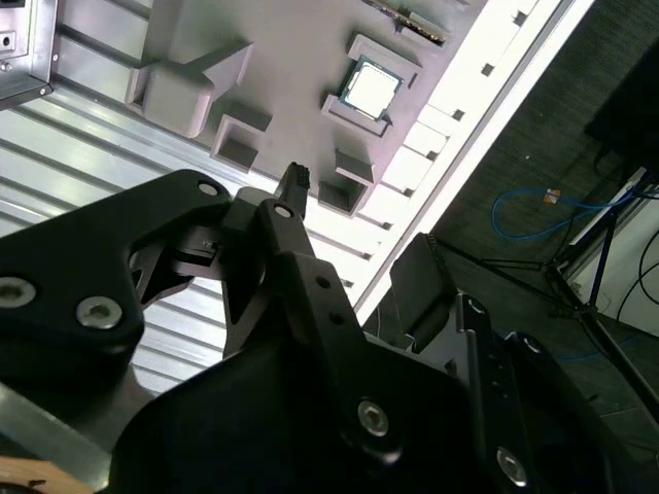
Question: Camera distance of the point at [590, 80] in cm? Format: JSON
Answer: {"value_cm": 110.4}

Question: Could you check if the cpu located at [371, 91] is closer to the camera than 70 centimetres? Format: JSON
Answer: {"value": true}

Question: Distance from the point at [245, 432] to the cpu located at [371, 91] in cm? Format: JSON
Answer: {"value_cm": 29.4}

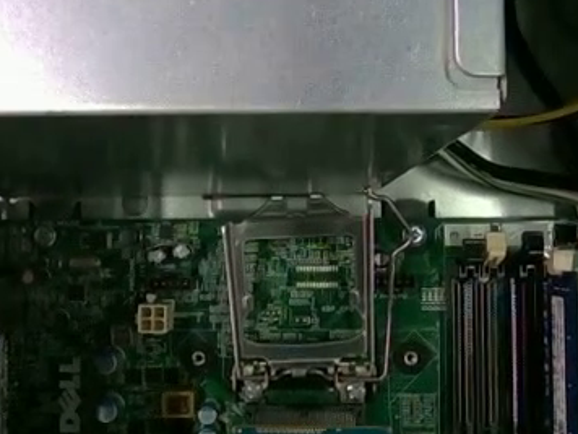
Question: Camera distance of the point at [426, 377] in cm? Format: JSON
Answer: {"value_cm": 22.8}

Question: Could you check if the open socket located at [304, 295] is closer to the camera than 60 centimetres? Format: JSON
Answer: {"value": true}

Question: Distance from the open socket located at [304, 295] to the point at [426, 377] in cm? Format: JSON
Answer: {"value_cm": 5.2}

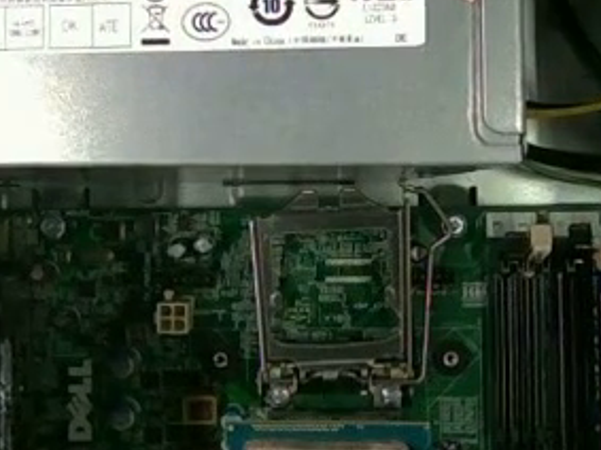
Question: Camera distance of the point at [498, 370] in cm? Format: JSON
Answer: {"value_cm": 27.5}

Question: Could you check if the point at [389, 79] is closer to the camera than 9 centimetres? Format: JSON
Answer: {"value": false}

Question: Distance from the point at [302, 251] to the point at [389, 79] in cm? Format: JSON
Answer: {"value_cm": 14.6}

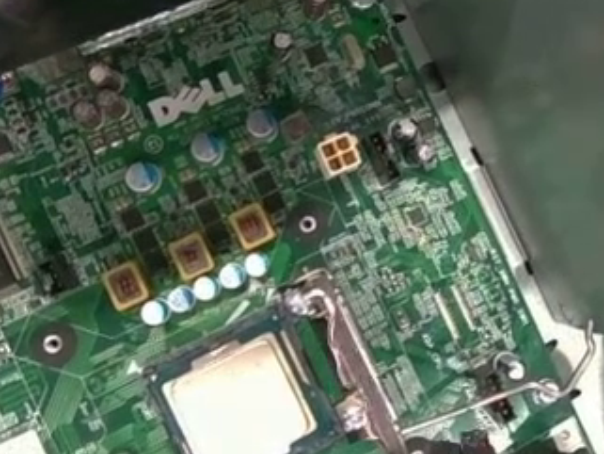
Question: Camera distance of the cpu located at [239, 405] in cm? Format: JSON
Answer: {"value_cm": 21.1}

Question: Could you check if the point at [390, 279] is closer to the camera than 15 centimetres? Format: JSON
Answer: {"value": false}

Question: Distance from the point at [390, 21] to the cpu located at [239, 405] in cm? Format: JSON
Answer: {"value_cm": 12.0}

